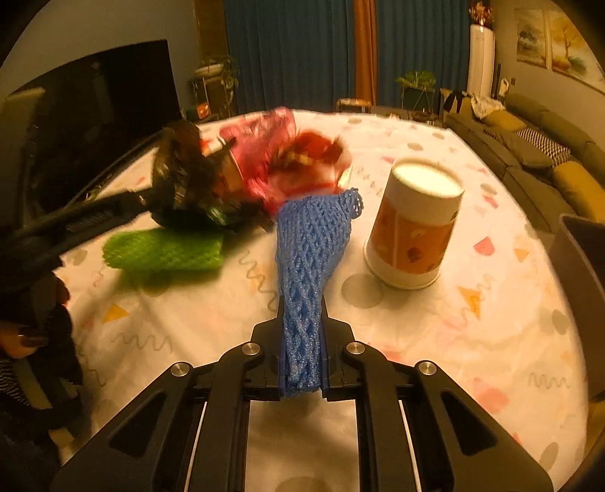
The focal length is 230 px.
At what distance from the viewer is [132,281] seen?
180mm

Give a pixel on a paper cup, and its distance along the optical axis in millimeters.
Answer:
[412,231], 135 millimeters

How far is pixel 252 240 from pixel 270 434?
0.515 feet

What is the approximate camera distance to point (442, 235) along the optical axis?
5.16 inches

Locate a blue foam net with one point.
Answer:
(310, 242)

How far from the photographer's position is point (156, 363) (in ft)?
0.414

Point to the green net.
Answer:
(163, 250)

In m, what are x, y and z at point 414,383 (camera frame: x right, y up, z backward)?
(0.039, -0.047, -0.064)

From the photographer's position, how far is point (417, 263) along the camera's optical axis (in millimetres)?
146

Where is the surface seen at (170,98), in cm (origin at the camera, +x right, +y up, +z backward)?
(-110.1, 124.8, -143.2)

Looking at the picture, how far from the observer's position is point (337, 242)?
13.4cm

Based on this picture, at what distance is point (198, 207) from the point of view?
0.165 metres

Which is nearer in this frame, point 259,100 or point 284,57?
point 284,57

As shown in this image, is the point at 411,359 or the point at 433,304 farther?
the point at 433,304

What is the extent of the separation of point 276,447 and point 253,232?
17.7cm

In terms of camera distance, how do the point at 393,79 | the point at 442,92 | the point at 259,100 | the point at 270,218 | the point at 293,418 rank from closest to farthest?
the point at 293,418
the point at 270,218
the point at 442,92
the point at 393,79
the point at 259,100

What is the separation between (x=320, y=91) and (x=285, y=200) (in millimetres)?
3148

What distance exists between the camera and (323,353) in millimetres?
78

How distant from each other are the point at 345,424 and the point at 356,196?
15.8cm

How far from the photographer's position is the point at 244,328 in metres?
0.148
